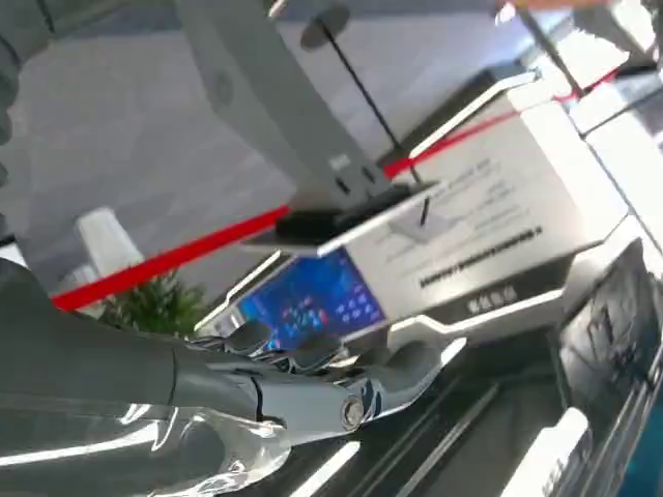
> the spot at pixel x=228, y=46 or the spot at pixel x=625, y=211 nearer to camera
spot at pixel x=228, y=46
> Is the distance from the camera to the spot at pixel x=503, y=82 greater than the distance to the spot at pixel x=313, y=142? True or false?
True
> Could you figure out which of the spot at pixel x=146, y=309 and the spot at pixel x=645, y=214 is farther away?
spot at pixel x=645, y=214
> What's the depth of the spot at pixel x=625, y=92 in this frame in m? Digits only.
5.47
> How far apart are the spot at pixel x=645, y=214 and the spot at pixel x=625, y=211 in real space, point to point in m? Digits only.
0.28
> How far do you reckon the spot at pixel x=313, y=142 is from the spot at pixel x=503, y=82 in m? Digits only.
4.77
